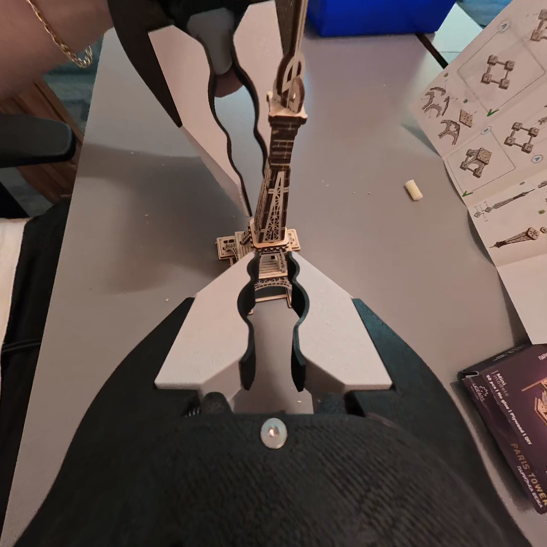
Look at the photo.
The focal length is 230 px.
Operator: Next: point column 42, row 85 or point column 528, row 77, which is closer to the camera?
Robot: point column 528, row 77
Operator: If you stretched a string from point column 226, row 166 straight to point column 528, row 77, how long would it be? Report lengths in inches.
Robot: roughly 13.8 inches
Operator: Is it the case that point column 148, row 157 is closer to the camera than point column 226, row 166? Write 1 for yes and 0 for no.
Robot: 0
